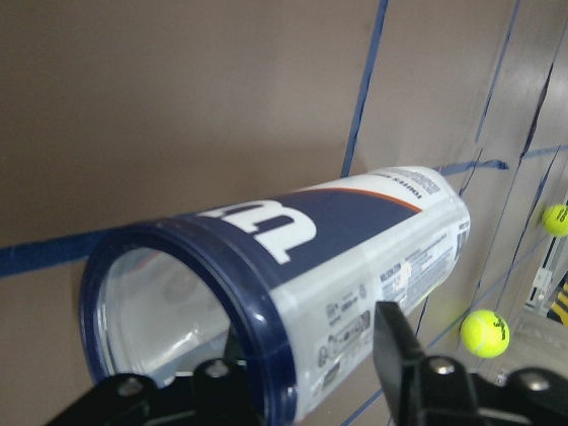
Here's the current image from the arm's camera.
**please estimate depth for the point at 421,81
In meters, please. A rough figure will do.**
I'd say 0.33 meters.

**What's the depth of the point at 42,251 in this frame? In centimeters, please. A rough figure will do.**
The point at 42,251 sits about 15 centimeters away.

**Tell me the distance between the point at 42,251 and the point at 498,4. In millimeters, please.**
About 395 millimeters, straight-line.

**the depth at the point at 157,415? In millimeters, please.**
The depth is 103 millimeters.

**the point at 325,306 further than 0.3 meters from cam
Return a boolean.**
False

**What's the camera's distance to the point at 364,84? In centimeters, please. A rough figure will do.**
Somewhere near 27 centimeters.

